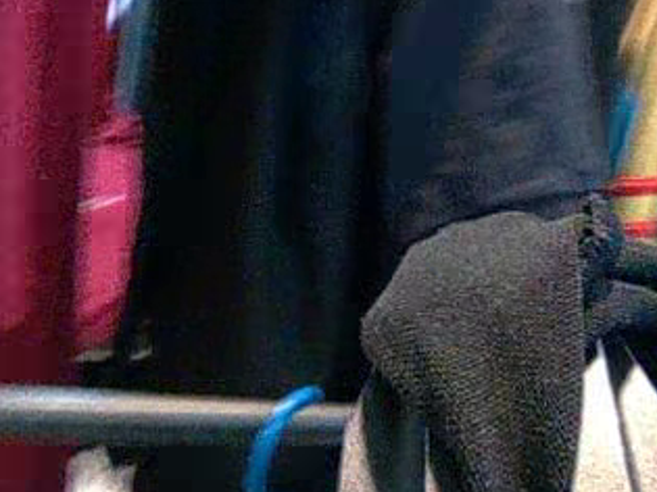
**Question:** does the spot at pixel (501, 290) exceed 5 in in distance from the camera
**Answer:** No

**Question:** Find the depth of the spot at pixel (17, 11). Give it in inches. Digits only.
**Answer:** 16.0

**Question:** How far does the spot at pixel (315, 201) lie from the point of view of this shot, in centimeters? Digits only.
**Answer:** 50.1

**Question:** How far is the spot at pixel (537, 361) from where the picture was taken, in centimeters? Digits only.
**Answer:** 7.8

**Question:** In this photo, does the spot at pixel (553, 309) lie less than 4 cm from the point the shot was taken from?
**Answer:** No

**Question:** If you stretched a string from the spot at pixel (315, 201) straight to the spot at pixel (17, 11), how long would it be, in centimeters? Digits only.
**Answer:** 18.7

